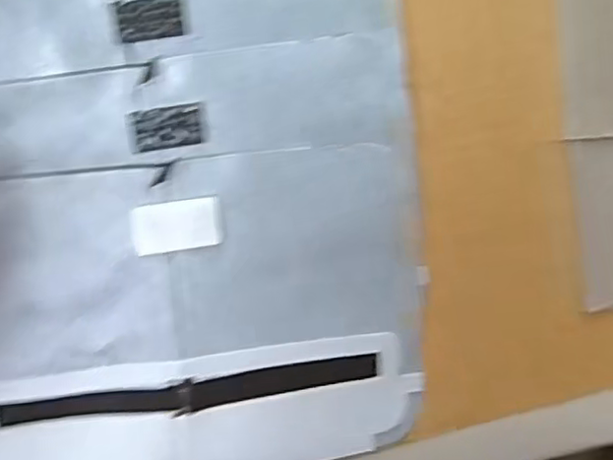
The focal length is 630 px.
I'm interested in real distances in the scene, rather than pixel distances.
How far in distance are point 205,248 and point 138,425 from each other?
0.077m

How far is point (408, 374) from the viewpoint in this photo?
28.9 centimetres

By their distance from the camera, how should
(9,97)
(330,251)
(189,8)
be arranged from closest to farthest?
(9,97) < (189,8) < (330,251)

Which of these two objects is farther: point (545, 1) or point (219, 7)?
point (545, 1)

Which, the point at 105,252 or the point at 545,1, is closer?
the point at 105,252

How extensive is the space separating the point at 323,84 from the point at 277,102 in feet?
0.065

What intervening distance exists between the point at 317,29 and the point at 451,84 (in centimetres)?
6.3

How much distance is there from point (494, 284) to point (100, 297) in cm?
17.1

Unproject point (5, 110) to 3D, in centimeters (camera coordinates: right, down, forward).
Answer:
(-11.3, -4.5, 22.0)

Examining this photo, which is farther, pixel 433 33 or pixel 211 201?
pixel 433 33

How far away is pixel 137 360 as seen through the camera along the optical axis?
0.246m

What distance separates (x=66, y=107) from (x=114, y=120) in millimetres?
19

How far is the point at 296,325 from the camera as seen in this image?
266 millimetres

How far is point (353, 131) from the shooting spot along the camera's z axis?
0.267 meters

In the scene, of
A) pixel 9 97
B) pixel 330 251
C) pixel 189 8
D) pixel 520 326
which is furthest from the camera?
pixel 520 326

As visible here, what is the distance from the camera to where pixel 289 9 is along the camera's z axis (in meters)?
0.255

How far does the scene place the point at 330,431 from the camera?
0.921 ft

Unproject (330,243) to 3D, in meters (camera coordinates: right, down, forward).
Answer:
(0.008, 0.006, 0.269)

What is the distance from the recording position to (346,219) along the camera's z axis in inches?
10.64

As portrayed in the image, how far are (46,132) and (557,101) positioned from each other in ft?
0.697

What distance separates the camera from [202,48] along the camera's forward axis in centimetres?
24.6

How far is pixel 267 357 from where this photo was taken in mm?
263

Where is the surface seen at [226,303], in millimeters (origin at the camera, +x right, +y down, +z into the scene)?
(-33, 30, 254)
